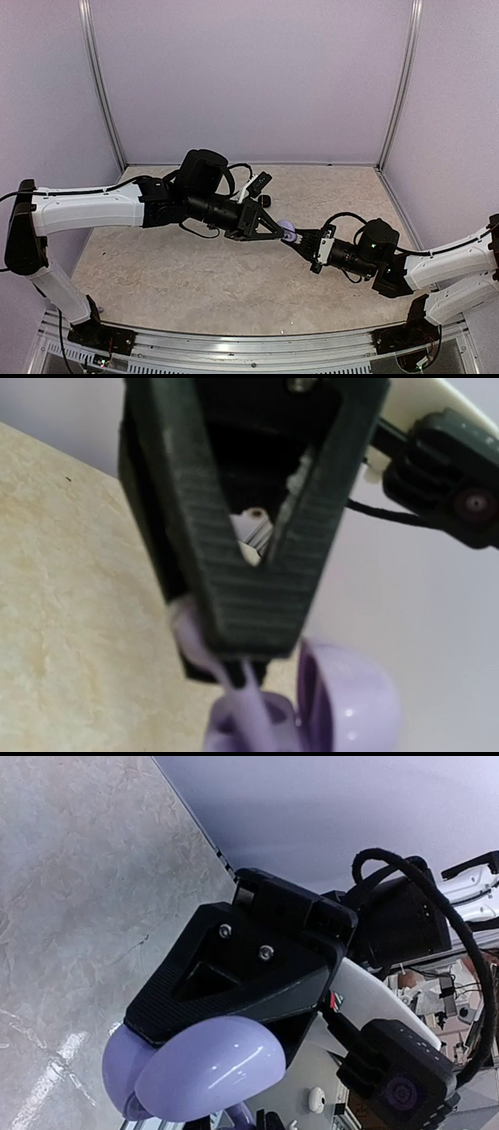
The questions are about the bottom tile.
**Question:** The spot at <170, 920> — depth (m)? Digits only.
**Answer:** 0.439

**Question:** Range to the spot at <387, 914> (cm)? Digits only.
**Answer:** 20.5

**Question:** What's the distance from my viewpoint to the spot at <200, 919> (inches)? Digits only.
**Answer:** 5.7

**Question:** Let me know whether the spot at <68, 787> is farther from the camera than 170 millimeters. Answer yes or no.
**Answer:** yes

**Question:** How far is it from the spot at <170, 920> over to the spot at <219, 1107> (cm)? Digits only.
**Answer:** 37.9

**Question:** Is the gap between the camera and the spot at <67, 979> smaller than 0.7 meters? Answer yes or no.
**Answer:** yes

